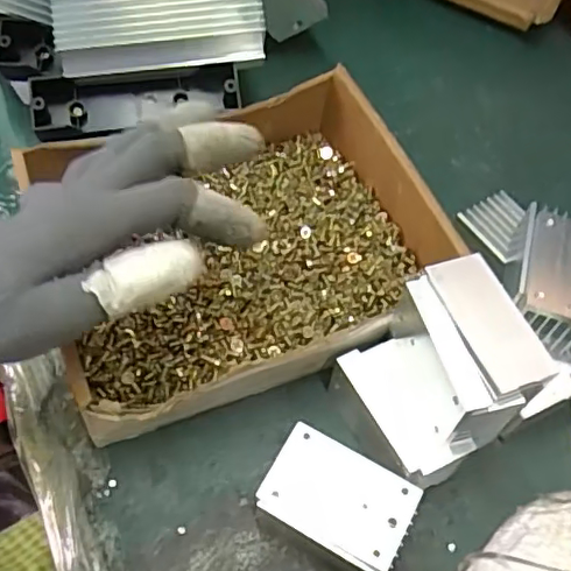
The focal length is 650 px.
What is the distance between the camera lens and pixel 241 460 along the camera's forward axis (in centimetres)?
34.0

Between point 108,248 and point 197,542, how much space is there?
0.157 m

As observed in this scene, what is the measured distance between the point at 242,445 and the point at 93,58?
0.802ft

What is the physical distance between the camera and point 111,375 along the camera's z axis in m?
0.334

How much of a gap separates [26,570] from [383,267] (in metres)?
0.332

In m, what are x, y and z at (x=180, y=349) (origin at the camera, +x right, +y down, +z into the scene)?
(-0.059, 0.035, 0.353)

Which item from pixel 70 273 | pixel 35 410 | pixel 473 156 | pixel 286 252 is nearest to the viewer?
pixel 70 273

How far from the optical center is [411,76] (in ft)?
1.615

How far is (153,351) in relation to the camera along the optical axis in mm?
349

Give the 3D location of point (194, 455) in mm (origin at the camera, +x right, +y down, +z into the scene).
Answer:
(-50, 91, 341)

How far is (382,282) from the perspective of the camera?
14.85 inches

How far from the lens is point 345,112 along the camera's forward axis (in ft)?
1.378

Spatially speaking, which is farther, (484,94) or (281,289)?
(484,94)

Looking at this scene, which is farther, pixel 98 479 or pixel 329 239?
pixel 329 239

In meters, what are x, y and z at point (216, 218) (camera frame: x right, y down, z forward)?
(-0.030, -0.028, 0.271)

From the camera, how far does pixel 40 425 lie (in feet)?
1.118

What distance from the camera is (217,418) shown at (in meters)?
0.355

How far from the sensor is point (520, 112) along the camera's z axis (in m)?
0.485

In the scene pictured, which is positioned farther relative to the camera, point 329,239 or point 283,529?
point 329,239

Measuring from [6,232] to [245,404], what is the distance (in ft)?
0.544

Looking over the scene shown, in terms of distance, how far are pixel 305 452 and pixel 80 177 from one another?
16.4 cm

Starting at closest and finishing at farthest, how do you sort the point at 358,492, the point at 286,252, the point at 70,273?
the point at 70,273 < the point at 358,492 < the point at 286,252

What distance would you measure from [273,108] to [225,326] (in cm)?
15.1
